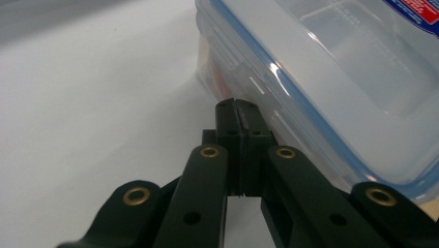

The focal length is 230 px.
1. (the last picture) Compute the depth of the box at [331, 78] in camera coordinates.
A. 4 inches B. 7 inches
B. 7 inches
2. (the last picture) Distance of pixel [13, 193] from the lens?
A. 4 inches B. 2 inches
A. 4 inches
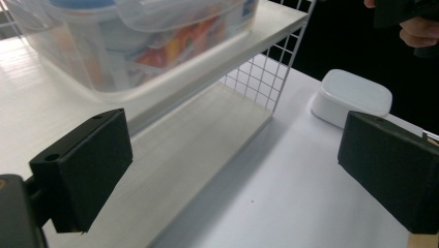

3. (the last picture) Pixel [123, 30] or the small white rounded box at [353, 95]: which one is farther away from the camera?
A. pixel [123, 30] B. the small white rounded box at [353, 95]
B. the small white rounded box at [353, 95]
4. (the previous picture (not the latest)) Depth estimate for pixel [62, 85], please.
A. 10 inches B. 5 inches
B. 5 inches
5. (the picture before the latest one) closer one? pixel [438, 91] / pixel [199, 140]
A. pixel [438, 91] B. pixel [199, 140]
B. pixel [199, 140]
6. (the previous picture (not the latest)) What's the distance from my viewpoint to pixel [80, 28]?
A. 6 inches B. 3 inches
A. 6 inches
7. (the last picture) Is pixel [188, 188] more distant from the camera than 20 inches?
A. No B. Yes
A. No
